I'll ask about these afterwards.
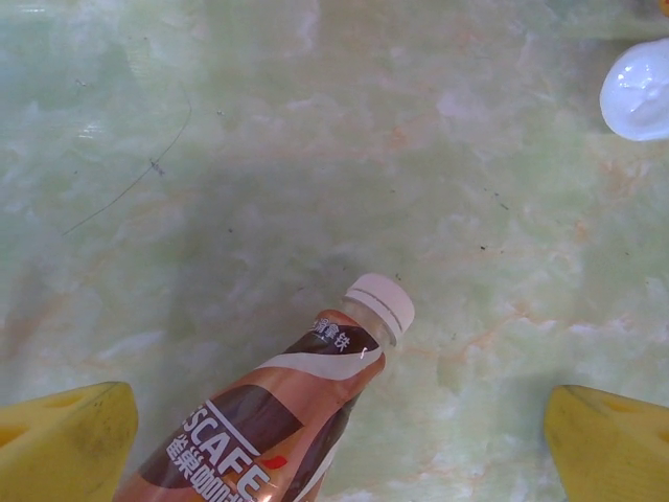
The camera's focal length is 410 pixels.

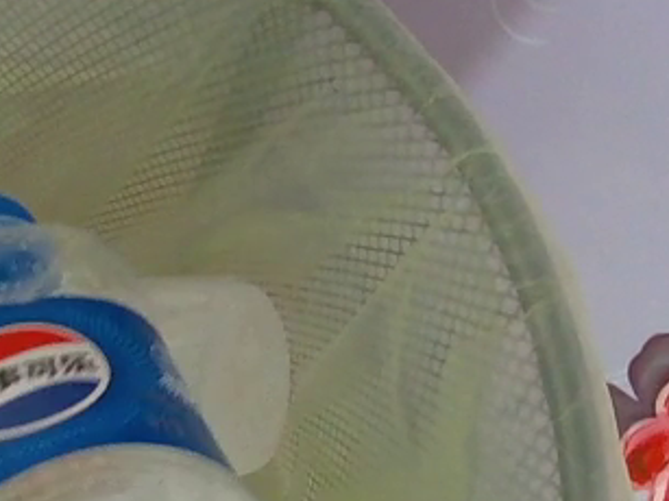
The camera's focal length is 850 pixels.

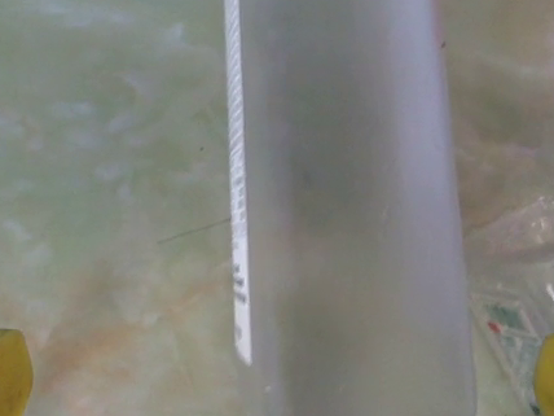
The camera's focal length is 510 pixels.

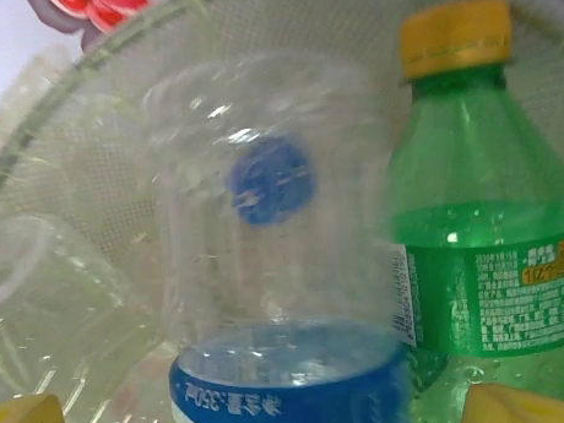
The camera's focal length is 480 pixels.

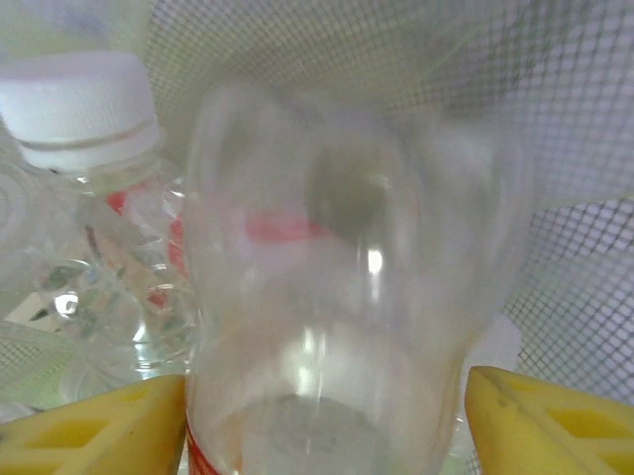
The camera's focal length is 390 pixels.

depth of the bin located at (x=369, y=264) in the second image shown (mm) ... 183
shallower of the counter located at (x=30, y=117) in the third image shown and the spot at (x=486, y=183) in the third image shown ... counter located at (x=30, y=117) in the third image shown
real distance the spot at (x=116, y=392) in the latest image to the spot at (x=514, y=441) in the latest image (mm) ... 79
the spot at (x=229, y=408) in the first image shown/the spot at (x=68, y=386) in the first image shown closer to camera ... spot at (x=229, y=408) in the first image shown
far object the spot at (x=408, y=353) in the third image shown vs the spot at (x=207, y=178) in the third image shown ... spot at (x=207, y=178) in the third image shown
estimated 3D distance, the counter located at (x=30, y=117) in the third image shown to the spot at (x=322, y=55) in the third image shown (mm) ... 99
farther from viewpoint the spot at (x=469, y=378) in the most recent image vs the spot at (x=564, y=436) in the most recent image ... spot at (x=469, y=378) in the most recent image
